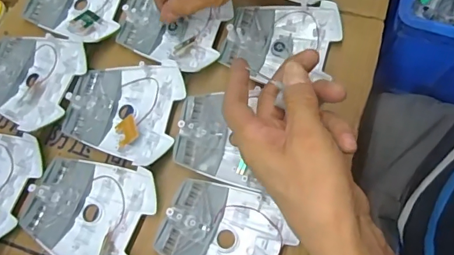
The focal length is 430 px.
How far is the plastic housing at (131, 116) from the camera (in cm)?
40.8
